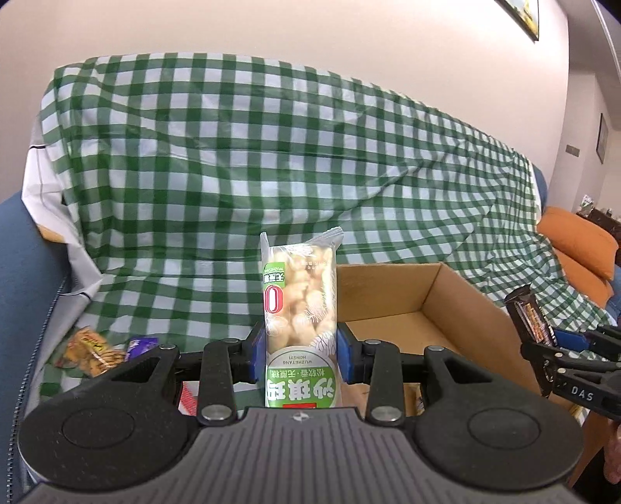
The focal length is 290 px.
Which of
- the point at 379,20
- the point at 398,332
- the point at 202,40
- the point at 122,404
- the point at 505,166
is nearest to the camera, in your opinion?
the point at 122,404

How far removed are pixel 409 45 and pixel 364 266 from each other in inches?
30.60

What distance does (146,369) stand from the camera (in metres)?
0.08

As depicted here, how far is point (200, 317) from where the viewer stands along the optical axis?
1.361 feet

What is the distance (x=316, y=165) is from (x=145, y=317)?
0.44 metres

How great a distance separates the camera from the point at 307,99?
545mm

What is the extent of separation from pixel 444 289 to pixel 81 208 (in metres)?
0.64

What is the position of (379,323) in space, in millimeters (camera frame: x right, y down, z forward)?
(124, 106, 449)

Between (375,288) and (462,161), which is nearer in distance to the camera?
(375,288)

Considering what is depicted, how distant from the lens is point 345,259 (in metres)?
0.60

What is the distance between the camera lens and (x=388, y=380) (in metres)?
0.07

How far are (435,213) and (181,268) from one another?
638 millimetres

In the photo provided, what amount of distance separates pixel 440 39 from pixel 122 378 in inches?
45.05

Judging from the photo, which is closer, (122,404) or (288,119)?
(122,404)

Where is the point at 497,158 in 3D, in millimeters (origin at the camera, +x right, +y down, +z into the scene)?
(734, -379, 861)

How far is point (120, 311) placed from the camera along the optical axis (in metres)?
0.37

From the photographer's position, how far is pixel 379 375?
0.08 m

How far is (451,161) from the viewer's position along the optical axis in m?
0.74

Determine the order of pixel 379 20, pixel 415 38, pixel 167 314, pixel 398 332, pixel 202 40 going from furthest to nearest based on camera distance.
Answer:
pixel 415 38 → pixel 379 20 → pixel 202 40 → pixel 398 332 → pixel 167 314

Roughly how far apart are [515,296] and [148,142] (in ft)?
1.81

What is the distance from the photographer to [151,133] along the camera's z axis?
16.28 inches

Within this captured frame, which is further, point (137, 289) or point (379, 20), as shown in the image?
point (379, 20)

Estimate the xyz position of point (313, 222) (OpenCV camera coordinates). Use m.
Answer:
(0.021, -0.075, 0.599)
